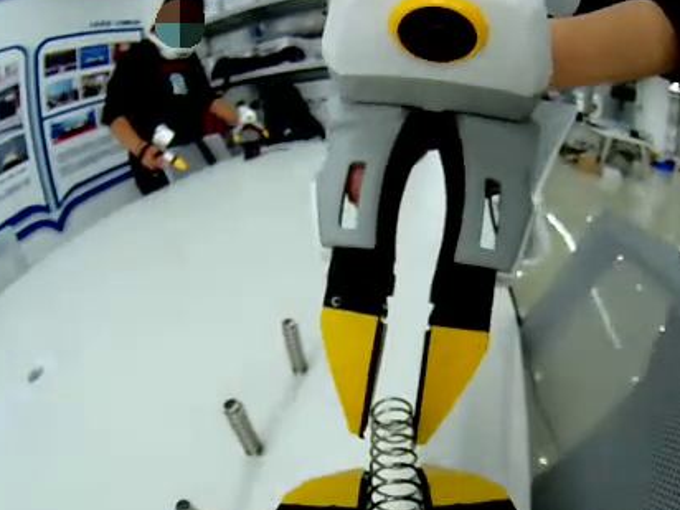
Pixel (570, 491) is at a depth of 177 mm.
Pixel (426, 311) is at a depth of 389 mm.
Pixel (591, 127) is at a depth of 3671 mm.
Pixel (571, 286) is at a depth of 287 mm.
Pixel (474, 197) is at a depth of 117 mm.
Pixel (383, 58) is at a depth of 100 mm.
